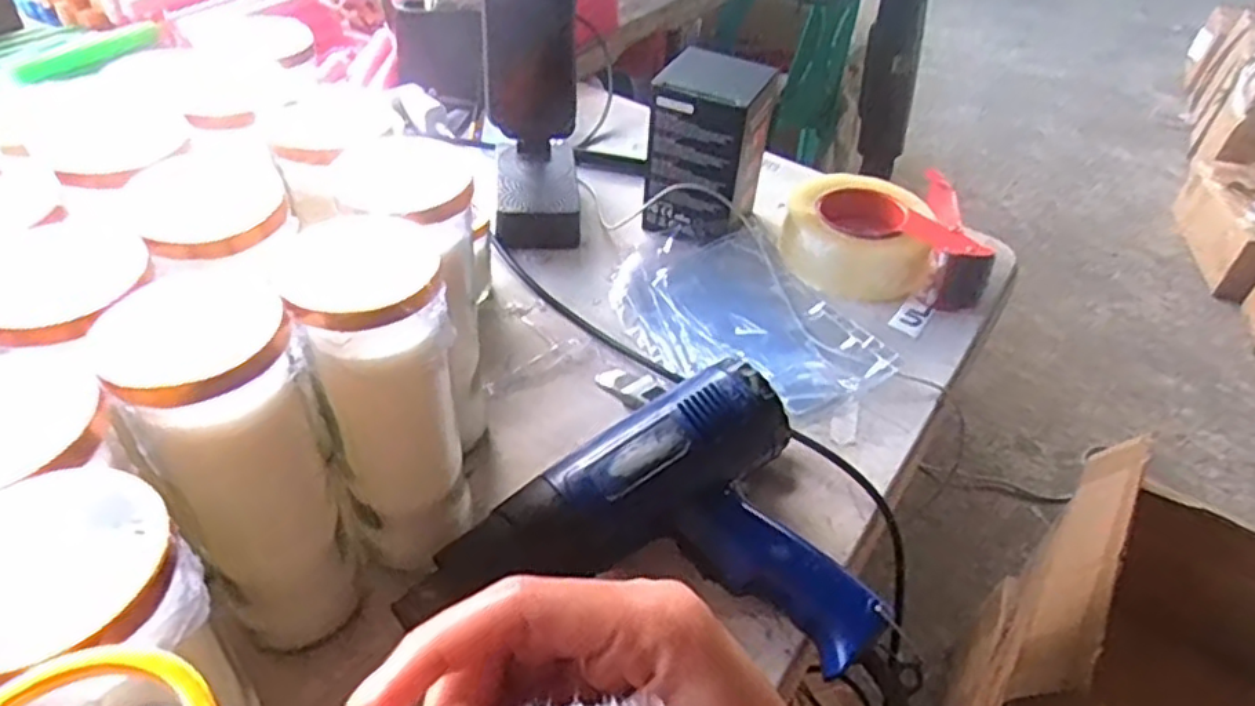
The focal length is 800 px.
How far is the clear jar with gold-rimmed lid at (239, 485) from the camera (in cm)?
39.7
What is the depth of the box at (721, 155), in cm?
71.8
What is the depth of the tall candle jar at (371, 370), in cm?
43.3
